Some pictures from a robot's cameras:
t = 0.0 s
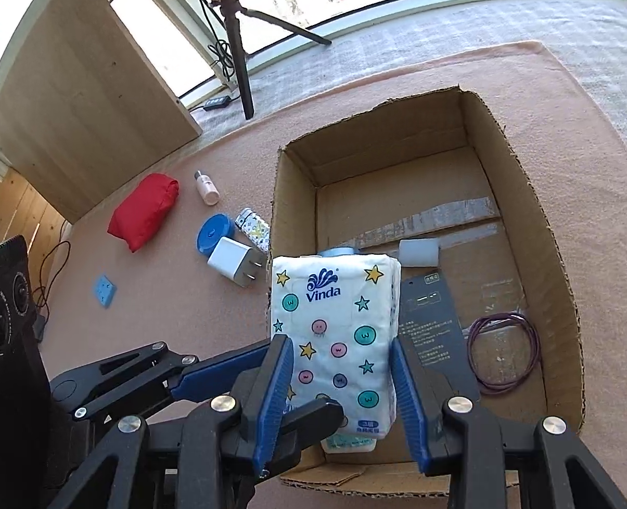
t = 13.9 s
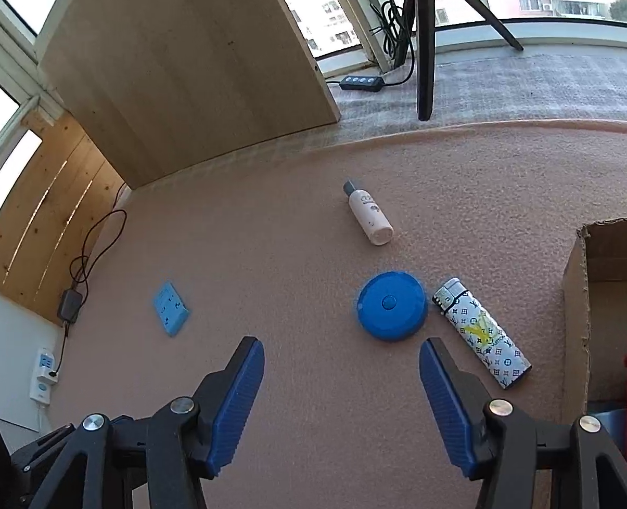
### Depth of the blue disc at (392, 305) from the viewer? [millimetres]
212 mm

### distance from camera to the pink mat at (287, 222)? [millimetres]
326 mm

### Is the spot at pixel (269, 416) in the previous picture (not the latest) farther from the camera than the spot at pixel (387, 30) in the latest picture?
no

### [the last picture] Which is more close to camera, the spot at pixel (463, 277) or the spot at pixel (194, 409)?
the spot at pixel (194, 409)

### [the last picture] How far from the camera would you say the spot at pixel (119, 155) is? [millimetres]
576 mm

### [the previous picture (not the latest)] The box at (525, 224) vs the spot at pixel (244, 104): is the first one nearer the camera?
yes

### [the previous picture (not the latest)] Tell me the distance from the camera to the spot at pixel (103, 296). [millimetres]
429 mm

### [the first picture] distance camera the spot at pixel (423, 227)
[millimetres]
235 mm

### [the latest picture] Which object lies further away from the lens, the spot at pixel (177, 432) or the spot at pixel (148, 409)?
the spot at pixel (148, 409)

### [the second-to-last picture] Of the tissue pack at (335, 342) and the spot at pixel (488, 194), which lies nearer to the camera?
the tissue pack at (335, 342)

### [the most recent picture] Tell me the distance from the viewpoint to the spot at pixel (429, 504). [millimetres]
144 mm

